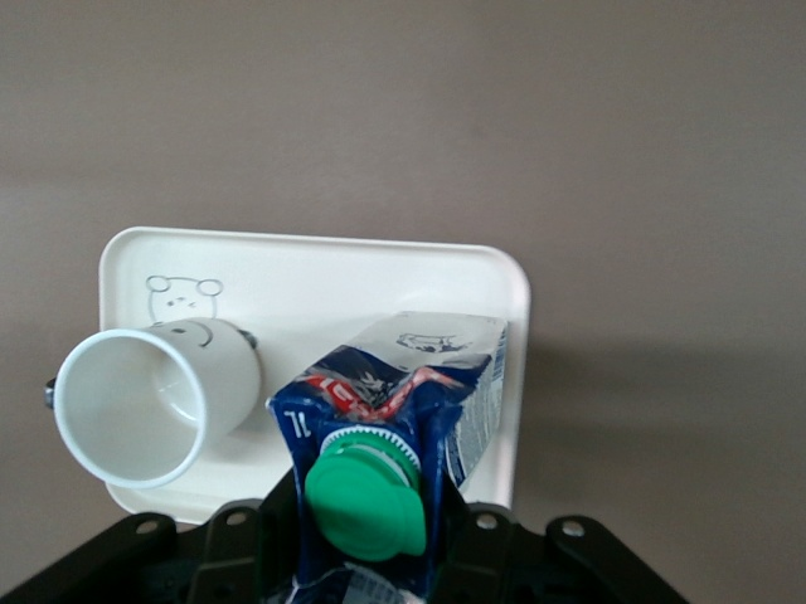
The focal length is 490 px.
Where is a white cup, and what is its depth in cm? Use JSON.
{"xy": [149, 395], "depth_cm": 34.5}
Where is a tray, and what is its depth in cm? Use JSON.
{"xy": [304, 295], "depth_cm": 34.6}
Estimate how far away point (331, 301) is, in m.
0.343
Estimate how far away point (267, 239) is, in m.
0.346
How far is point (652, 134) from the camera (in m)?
0.308
